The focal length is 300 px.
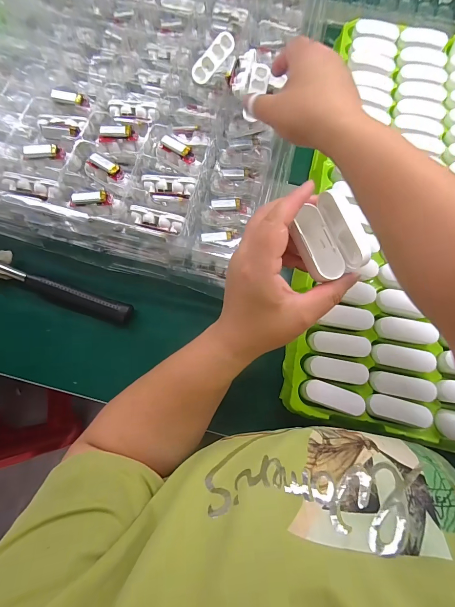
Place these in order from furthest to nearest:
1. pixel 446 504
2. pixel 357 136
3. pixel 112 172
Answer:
pixel 112 172, pixel 357 136, pixel 446 504

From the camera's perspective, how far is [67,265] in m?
0.39

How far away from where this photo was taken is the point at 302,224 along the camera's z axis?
0.878ft

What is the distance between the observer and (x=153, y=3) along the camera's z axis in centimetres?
41.4

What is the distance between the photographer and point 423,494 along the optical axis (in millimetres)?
201

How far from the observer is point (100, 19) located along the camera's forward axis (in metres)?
0.40

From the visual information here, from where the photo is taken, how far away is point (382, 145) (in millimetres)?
236

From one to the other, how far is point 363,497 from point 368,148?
0.27 metres

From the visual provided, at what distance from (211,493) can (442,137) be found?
51.0 centimetres

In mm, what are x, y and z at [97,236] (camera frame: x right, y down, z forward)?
(-146, -76, 336)

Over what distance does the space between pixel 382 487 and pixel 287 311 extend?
0.14 m

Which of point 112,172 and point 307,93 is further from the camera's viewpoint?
point 112,172

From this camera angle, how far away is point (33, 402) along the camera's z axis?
3.059 feet

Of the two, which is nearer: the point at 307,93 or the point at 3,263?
the point at 307,93

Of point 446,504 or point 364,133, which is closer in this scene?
point 446,504

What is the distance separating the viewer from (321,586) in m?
0.17

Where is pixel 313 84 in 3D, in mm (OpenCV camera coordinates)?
(73, -186, 254)

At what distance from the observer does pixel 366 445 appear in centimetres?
24.2

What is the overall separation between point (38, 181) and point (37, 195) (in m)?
0.01

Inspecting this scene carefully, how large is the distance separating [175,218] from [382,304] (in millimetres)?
255

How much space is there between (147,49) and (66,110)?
6.06 inches

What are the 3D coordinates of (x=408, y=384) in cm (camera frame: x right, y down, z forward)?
(19.7, 8.8, 32.5)

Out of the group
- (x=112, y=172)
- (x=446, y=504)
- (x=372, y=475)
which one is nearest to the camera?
(x=446, y=504)
